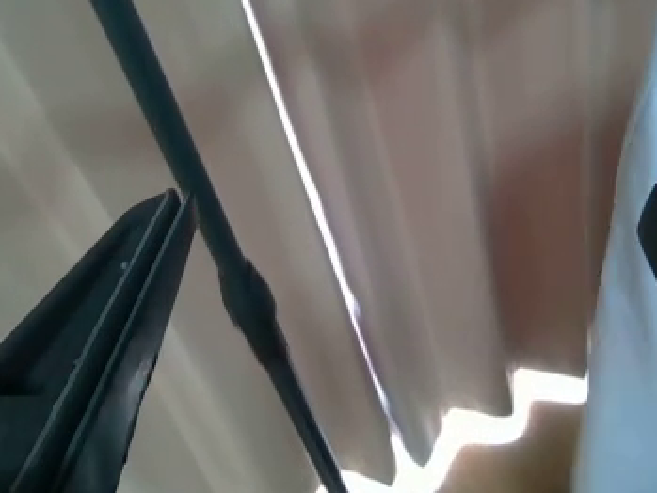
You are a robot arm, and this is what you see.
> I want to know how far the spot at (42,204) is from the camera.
0.647 m.
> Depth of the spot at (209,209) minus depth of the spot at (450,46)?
-0.281 m.
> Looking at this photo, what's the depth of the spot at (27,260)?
0.678 m.
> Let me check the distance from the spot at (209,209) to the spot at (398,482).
0.878 m.
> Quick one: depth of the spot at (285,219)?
0.735 m.
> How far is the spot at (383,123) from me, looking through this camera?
0.706 m.
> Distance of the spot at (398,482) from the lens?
1.112 m.
